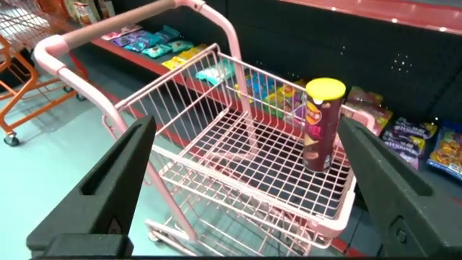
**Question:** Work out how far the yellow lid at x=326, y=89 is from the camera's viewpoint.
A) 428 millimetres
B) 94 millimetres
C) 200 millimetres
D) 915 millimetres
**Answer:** A

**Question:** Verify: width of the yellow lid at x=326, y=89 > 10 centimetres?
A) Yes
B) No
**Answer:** B

